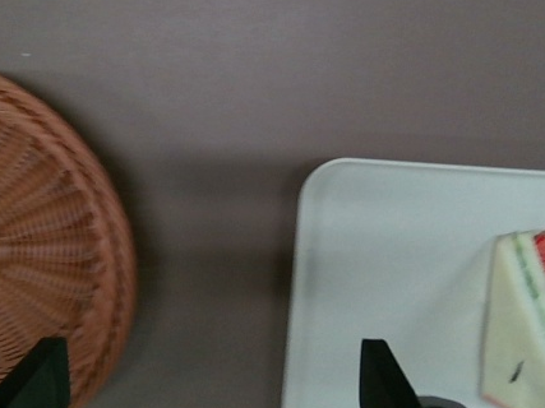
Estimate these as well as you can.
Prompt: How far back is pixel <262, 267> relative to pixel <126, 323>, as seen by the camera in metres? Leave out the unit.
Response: 0.052

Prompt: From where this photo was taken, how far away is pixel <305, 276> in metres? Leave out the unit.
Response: 0.399

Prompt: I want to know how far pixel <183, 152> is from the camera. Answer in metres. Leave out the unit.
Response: 0.374

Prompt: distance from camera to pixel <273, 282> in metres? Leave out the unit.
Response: 0.401

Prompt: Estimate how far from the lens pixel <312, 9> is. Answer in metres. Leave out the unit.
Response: 0.355

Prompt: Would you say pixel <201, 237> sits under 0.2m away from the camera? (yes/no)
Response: No.

